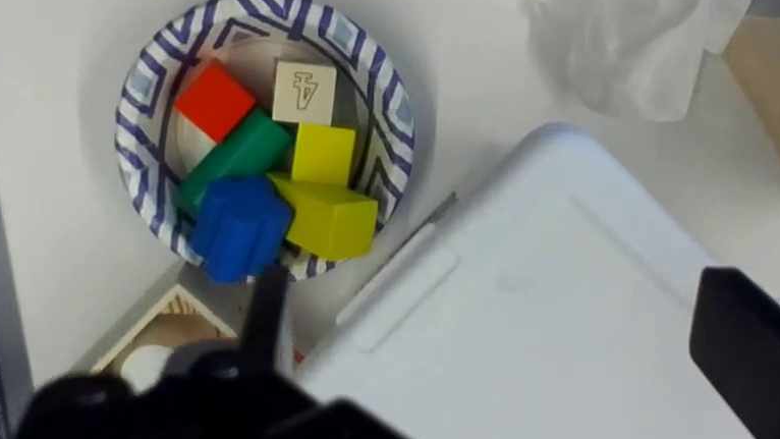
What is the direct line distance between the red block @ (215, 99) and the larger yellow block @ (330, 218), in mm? 90 millimetres
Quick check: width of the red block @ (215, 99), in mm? 34 millimetres
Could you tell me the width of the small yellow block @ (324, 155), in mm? 32 millimetres
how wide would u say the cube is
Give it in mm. 33 millimetres
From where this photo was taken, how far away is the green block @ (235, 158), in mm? 400 millimetres
